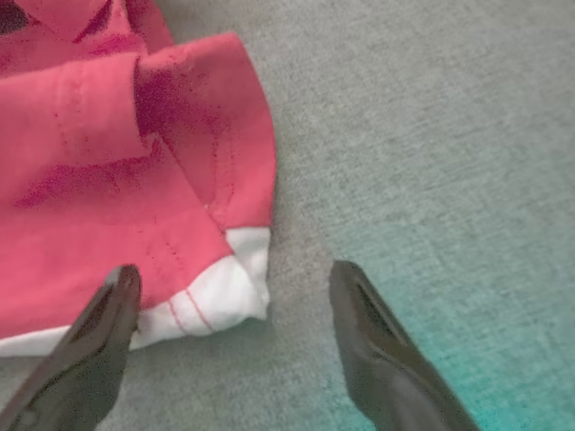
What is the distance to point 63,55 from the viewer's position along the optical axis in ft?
0.444

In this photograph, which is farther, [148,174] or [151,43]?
[151,43]

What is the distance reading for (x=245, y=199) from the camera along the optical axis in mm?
115

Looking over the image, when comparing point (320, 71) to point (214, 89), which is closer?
point (214, 89)

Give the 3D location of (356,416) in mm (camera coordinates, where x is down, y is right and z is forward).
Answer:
(39, 13, 91)

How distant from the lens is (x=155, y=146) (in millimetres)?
117

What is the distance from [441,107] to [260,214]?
0.187 ft

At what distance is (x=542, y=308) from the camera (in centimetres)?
9.9

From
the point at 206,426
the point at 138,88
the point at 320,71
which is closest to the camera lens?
the point at 206,426

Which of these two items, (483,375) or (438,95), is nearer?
(483,375)

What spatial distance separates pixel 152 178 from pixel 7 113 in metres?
0.037

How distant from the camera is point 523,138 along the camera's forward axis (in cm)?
12.3

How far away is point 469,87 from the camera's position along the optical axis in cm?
13.4

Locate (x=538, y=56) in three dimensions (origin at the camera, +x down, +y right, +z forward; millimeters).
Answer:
(-43, 68, 138)

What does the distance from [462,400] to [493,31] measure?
0.107 meters

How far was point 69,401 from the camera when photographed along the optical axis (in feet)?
0.224

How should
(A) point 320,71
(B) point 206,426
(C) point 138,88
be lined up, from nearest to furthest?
(B) point 206,426 < (C) point 138,88 < (A) point 320,71

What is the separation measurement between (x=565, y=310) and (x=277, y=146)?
7.4 centimetres

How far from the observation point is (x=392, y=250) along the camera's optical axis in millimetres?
108

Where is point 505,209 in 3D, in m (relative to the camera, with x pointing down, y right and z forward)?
(-0.001, 0.048, 0.112)

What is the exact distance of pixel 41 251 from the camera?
0.109m

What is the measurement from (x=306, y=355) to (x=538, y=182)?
6.7 centimetres
